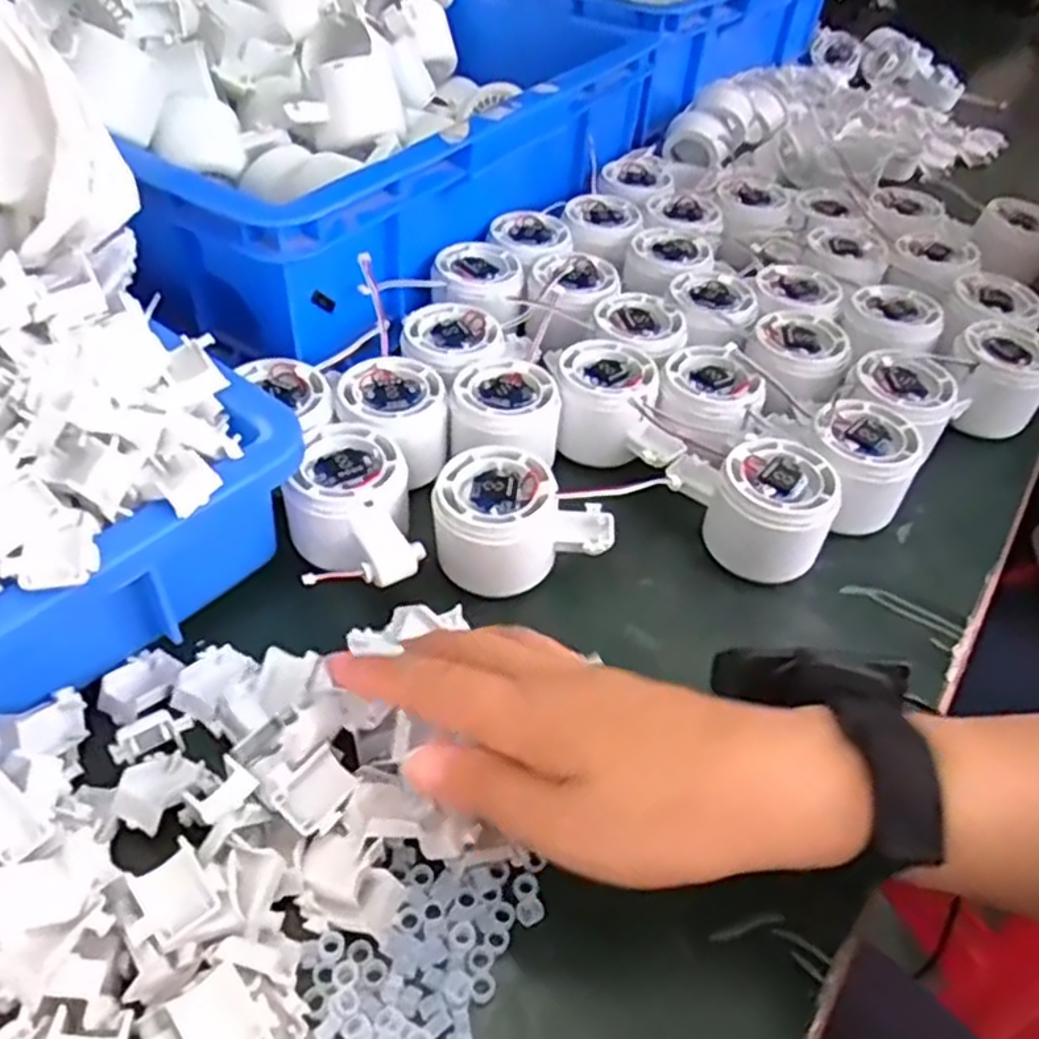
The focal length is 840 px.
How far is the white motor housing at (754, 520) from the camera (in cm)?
42.3
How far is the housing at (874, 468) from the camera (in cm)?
44.8
